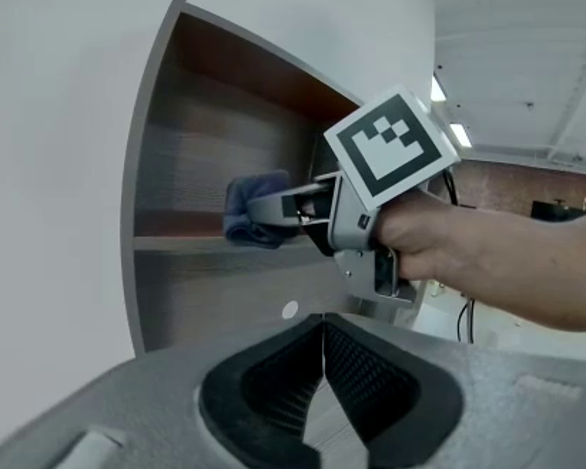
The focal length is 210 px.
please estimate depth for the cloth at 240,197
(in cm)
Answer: 22.8
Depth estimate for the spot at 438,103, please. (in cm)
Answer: 262.1
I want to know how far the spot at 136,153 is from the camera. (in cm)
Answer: 15.4
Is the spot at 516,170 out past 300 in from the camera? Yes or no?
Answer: no
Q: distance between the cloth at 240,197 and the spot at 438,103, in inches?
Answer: 156.6
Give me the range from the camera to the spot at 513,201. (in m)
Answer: 3.257
